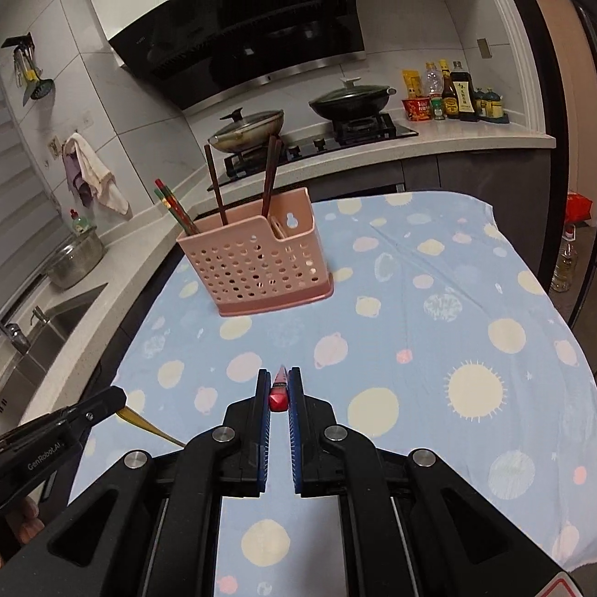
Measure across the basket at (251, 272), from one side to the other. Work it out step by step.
Real size ≈ 16.0 cm
Edge pixels: (239, 206), (269, 311)
Size in pixels = √((269 − 239)² + (311 − 206)²) = 109 px
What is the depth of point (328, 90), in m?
1.008
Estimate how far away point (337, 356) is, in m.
0.319
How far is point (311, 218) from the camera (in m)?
0.370
